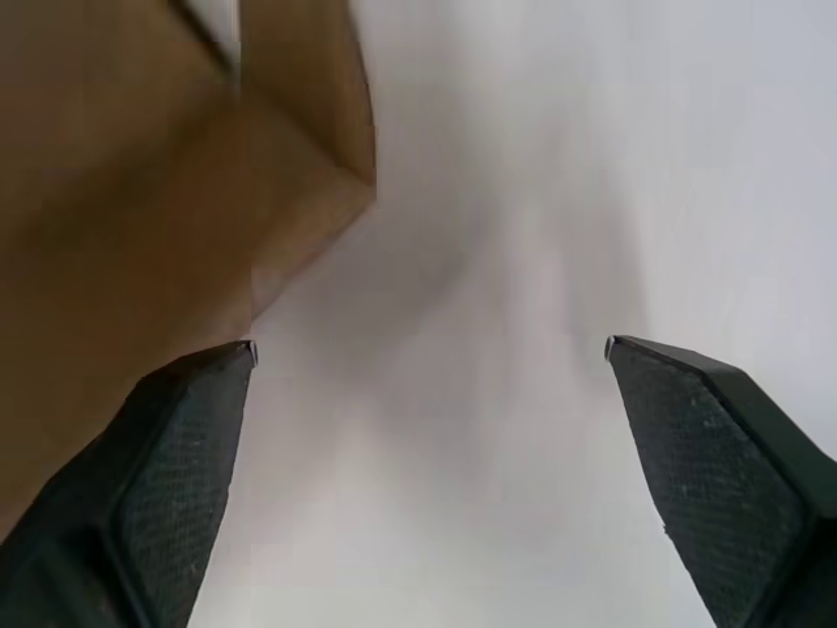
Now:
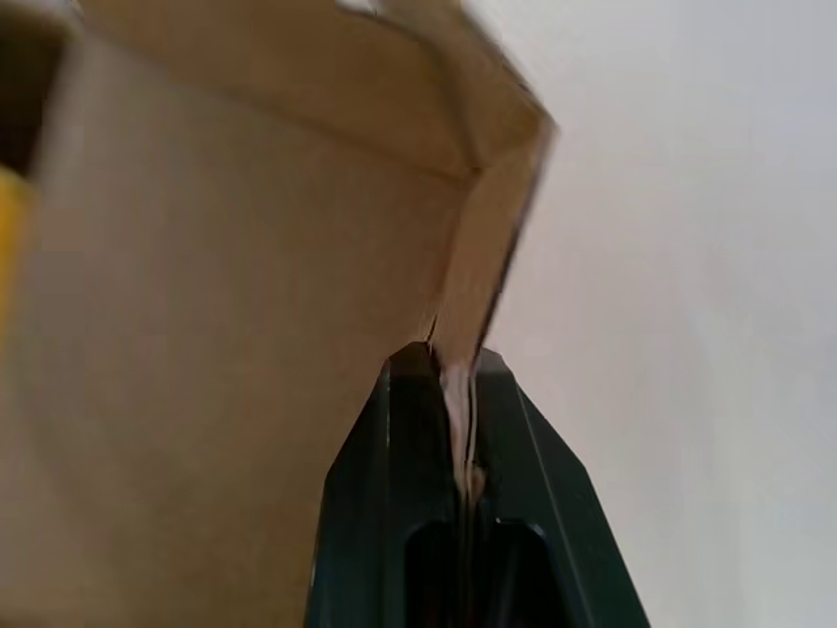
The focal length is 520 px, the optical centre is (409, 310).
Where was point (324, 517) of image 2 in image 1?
on the gripper
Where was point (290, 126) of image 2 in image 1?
out of view
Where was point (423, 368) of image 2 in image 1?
on the gripper
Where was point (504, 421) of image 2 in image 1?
on the gripper
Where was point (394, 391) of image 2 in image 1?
on the gripper
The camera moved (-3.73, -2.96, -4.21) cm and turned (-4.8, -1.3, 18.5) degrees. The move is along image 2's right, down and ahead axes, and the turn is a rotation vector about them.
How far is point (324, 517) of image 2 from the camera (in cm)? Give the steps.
Match in image 1: it moves with the camera, so can't triangulate
Estimated depth: about 6.0 cm
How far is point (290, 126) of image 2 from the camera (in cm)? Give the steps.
Match in image 1: out of view, so can't triangulate
Estimated depth: about 12.0 cm
